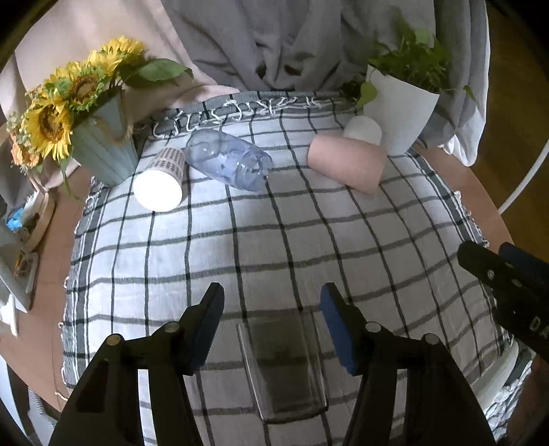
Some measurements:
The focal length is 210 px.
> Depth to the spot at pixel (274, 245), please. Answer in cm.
24.6
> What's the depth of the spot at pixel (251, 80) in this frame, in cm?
36.0
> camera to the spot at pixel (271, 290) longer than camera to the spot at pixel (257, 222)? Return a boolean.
false
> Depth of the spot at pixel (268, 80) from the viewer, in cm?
36.9
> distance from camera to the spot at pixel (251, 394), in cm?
16.2
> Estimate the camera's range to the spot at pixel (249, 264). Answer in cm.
23.5
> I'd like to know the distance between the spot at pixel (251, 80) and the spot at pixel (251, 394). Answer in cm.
52.3
